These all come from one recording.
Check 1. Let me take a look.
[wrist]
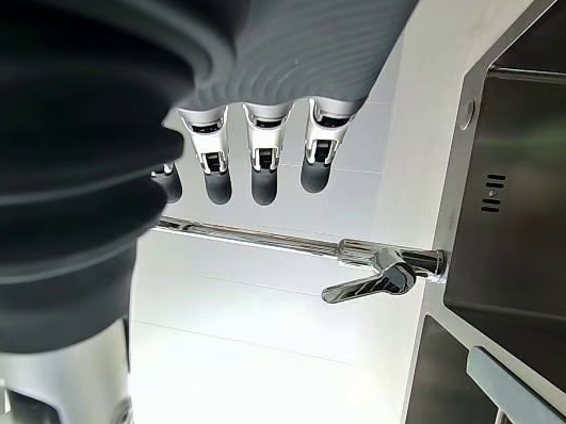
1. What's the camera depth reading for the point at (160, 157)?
Roughly 68 mm.
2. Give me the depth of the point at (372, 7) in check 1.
81 mm.
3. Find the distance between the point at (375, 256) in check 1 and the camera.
449 mm, roughly.
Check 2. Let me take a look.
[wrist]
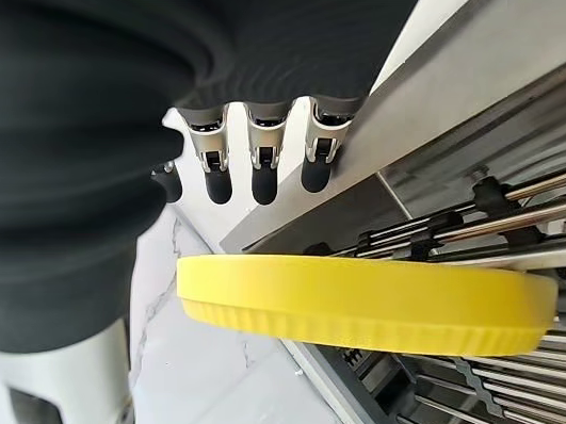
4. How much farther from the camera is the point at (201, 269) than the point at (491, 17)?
35 mm.
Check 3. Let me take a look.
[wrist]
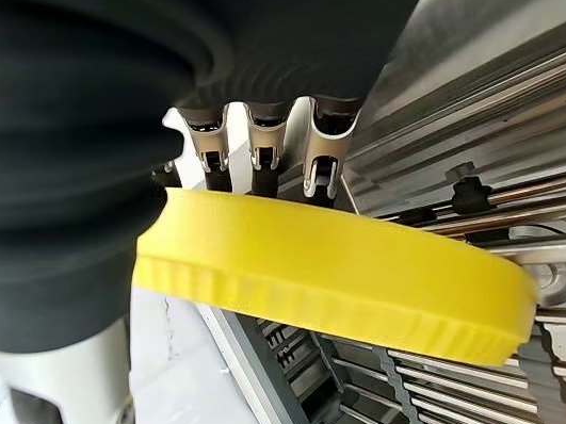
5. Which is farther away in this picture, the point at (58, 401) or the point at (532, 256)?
The point at (532, 256) is further away.
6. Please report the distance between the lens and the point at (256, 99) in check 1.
Roughly 110 mm from the viewpoint.
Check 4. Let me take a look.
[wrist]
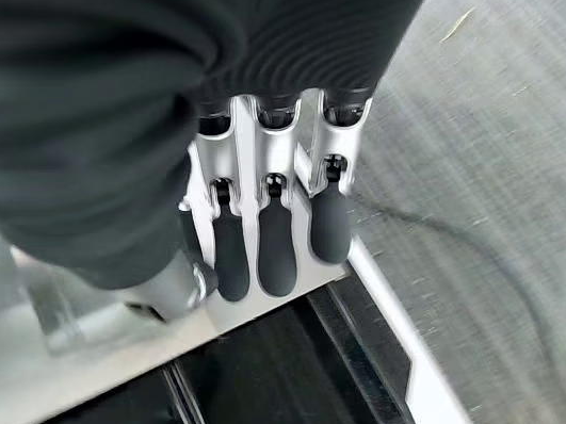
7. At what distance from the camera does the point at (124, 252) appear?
Around 64 mm.
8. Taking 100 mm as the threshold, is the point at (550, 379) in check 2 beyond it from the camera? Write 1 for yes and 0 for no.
1
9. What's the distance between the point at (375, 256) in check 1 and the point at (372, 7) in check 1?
roughly 395 mm
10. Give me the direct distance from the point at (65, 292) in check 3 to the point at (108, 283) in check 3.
I get 8 mm.
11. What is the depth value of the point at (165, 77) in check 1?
Approximately 64 mm.
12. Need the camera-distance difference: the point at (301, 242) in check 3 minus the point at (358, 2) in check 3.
The gap is 55 mm.
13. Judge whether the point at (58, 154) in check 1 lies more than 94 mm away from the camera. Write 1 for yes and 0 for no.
0
